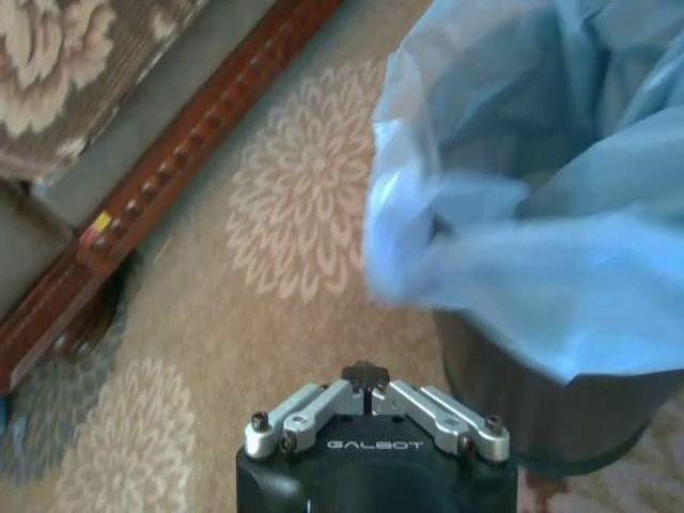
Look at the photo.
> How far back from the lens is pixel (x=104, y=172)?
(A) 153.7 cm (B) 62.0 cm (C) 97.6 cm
(B)
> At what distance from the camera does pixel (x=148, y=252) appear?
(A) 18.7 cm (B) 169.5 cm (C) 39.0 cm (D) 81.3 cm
(D)
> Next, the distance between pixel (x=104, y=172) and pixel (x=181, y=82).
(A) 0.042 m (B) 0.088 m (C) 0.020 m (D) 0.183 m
(D)
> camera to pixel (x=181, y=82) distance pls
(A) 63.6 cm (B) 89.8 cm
(A)
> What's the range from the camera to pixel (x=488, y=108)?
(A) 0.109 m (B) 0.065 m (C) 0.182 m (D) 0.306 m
(D)
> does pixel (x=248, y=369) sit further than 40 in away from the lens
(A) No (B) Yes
(A)
